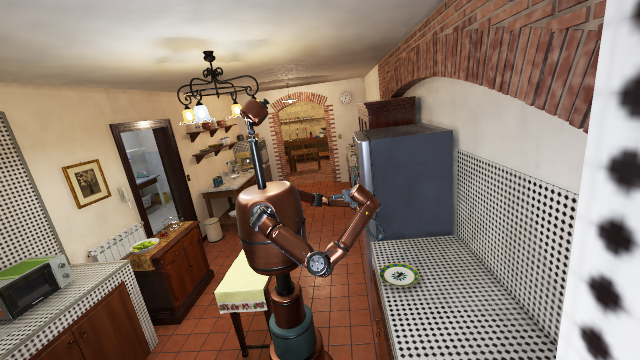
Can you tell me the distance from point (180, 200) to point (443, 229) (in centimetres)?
390.3

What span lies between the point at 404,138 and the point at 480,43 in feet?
2.629

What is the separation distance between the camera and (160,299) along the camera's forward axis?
2.769 meters

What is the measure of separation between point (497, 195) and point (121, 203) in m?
3.626

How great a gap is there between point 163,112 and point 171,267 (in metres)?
2.371

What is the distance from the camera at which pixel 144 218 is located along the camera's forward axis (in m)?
3.354

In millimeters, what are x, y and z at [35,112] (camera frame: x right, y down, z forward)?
(-2447, -581, 2289)

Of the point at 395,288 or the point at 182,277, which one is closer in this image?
the point at 395,288

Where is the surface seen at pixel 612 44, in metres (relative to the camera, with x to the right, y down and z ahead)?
(0.135, -0.062, 0.122)

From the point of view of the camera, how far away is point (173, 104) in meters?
4.211

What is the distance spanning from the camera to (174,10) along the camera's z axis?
1204 millimetres

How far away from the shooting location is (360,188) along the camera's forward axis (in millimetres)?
1148

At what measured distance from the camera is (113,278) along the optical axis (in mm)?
2203

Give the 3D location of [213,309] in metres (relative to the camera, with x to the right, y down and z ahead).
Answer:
(-1.186, 1.442, 2.964)

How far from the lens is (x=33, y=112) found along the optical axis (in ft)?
7.462

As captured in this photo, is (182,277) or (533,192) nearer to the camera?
(533,192)

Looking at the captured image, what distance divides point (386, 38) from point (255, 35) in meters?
1.242

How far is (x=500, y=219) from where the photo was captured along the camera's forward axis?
4.742 feet

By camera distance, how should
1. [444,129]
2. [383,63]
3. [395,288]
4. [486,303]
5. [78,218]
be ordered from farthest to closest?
1. [383,63]
2. [78,218]
3. [444,129]
4. [395,288]
5. [486,303]

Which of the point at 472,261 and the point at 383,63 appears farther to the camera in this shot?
the point at 383,63

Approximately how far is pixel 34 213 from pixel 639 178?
326.5 centimetres

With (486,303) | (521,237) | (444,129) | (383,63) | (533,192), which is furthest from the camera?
(383,63)

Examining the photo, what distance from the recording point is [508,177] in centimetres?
133.4
